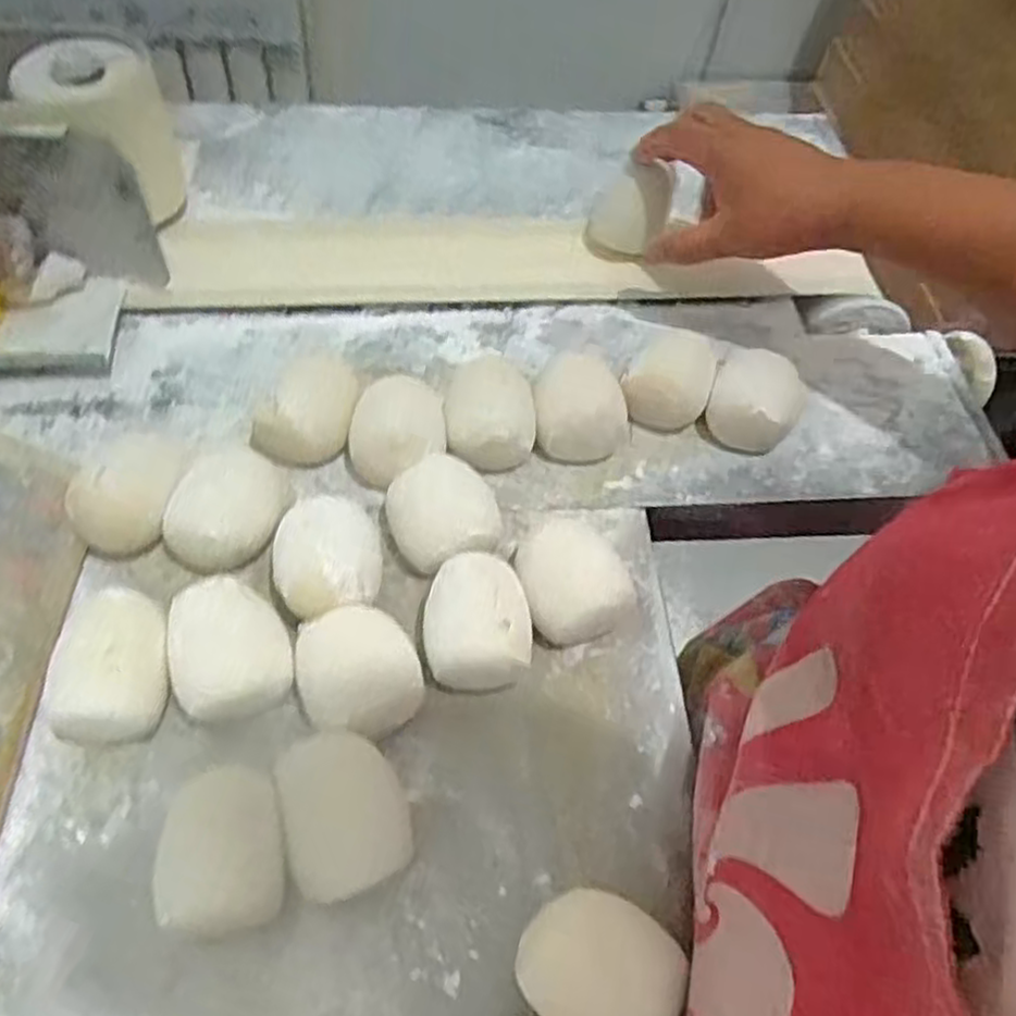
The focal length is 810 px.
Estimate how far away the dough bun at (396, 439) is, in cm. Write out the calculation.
Endpoints: (387, 375), (386, 489)
Real size ≈ 6.5 cm
Apparent size = √((387 − 386)² + (489 − 375)²) = 114 px
Depth = focal length × real size ÷ apparent size = 810 × 6.5 ÷ 114 = 46.2 cm
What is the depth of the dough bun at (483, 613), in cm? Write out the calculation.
Endpoints: (476, 551), (476, 692)
Real size ≈ 7.0 cm
Apparent size = 692 − 551 = 141 px
Depth = focal length × real size ÷ apparent size = 810 × 7.0 ÷ 141 = 40.2 cm
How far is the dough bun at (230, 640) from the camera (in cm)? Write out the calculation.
Endpoints: (229, 575), (229, 720)
Real size ≈ 6.8 cm
Apparent size = 720 − 575 = 145 px
Depth = focal length × real size ÷ apparent size = 810 × 6.8 ÷ 145 = 38.0 cm
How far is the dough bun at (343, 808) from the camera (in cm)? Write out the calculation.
Endpoints: (341, 731), (341, 901)
Real size ≈ 7.4 cm
Apparent size = 901 − 731 = 170 px
Depth = focal length × real size ÷ apparent size = 810 × 7.4 ÷ 170 = 35.3 cm
